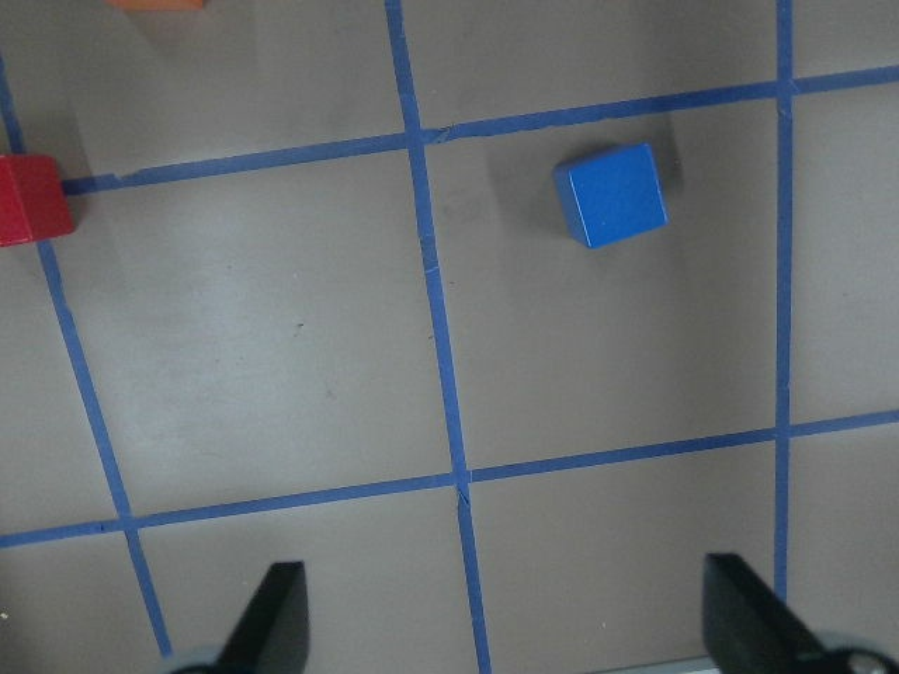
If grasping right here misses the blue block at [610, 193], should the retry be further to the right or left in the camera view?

right

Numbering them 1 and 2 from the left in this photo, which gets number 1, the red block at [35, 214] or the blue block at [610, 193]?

the red block

